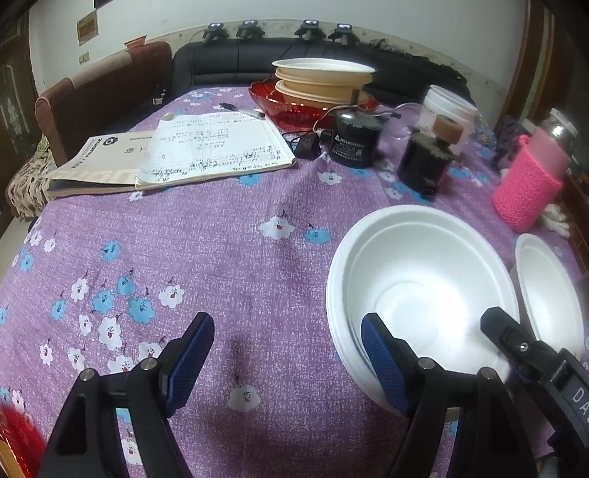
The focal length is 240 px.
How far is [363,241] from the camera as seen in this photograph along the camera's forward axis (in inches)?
5.23

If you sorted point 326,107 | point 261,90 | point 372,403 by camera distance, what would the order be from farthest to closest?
point 261,90
point 326,107
point 372,403

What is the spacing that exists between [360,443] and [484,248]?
0.149 meters

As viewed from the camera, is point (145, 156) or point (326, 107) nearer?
point (145, 156)

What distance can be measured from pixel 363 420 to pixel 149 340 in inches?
5.41

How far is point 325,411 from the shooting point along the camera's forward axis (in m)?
0.105

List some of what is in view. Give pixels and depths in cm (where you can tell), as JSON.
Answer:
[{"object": "pink knit sleeve", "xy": [529, 183]}, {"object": "open notebook", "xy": [221, 145], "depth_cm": 25.8}, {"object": "white jar", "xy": [448, 106], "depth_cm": 22.9}, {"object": "red glass dish", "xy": [313, 106]}, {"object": "booklet", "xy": [97, 161], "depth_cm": 21.7}, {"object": "purple flowered tablecloth", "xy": [212, 242], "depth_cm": 17.2}]

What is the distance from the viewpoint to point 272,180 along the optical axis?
22.4cm

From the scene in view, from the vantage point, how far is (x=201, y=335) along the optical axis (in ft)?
0.300

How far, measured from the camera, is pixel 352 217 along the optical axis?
198mm

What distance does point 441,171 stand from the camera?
21.1 centimetres

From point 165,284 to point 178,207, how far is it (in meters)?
0.076

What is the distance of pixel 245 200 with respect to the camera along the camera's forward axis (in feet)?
0.670

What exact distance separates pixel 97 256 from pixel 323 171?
9.16 inches

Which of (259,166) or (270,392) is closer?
(270,392)

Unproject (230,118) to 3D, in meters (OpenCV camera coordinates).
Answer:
(-0.094, -0.180, 0.312)

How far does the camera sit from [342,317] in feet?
0.315

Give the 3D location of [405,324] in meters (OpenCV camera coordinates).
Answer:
(0.074, 0.055, 0.138)
